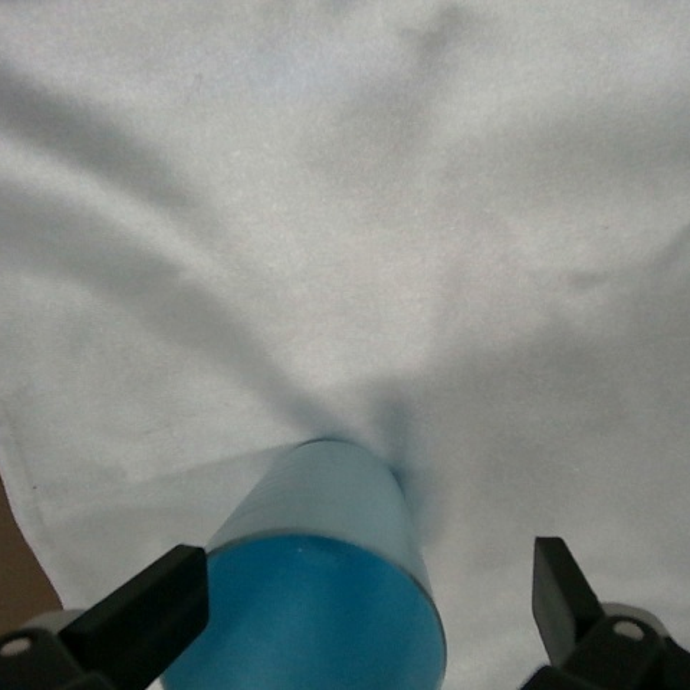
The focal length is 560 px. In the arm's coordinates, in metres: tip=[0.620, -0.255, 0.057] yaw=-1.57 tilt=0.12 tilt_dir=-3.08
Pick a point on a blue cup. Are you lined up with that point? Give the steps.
Blue cup: at (322, 603)
Spot straight below the gripper: (370, 561)
Error right in the picture ≈ -0.011 m
Error up in the picture ≈ 0.001 m
Picture right, in the arm's axes = (cos(yaw), sin(yaw)) = (cos(-1.57), sin(-1.57)) = (0.001, -1.000)
Picture up, in the arm's axes = (-sin(yaw), cos(yaw)) = (1.000, 0.001)
Move = error right · picture right + error up · picture up = -0.011 · (0.001, -1.000) + 0.001 · (1.000, 0.001) = (0.001, 0.011) m
Target = tip + move = (0.620, -0.255) + (0.001, 0.011) = (0.621, -0.244) m
Length of the move = √(0.001² + 0.011²) = 0.011 m
Lined up (within 0.02 m)? 0.011 < 0.02, so yes
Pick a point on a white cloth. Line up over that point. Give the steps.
White cloth: at (531, 250)
Spot straight below the gripper: (370, 561)
Error right in the picture ≈ 0.058 m
Error up in the picture ≈ 0.087 m
Picture right, in the arm's axes = (cos(yaw), sin(yaw)) = (cos(-1.57), sin(-1.57)) = (0.001, -1.000)
Picture up, in the arm's axes = (-sin(yaw), cos(yaw)) = (1.000, 0.001)
Move = error right · picture right + error up · picture up = 0.058 · (0.001, -1.000) + 0.087 · (1.000, 0.001) = (0.087, -0.058) m
Target = tip + move = (0.620, -0.255) + (0.087, -0.058) = (0.707, -0.313) m
Length of the move = √(0.087² + (-0.058)²) = 0.105 m
Lined up before moving (within 0.02 m)? 0.105 ≥ 0.02, so no
